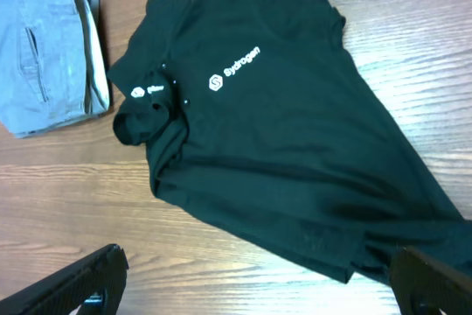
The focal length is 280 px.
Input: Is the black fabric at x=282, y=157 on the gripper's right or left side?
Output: right
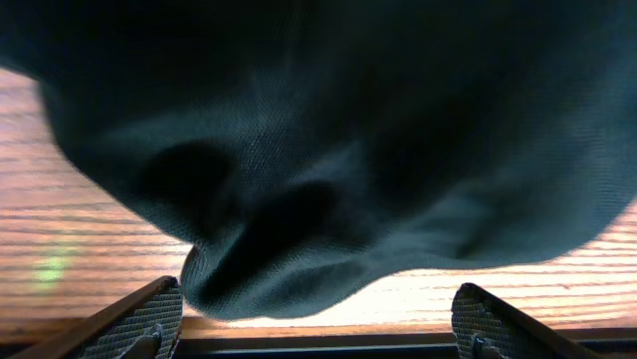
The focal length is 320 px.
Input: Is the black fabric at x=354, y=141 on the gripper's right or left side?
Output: right
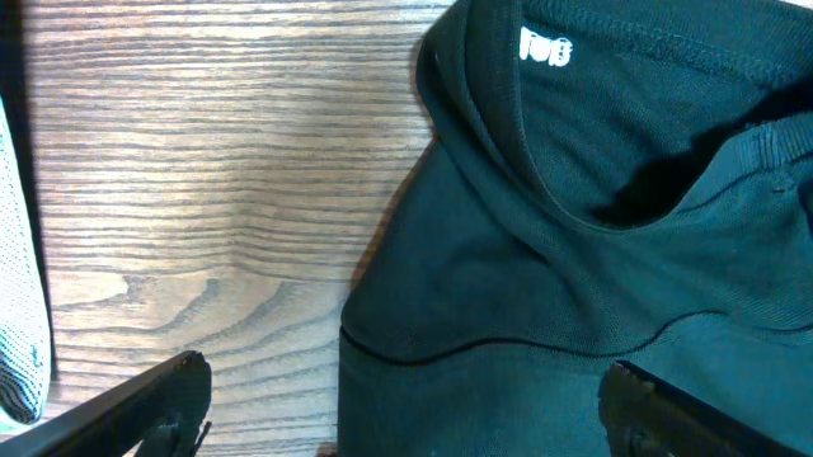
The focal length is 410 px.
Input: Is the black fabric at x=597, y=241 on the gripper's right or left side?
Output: right
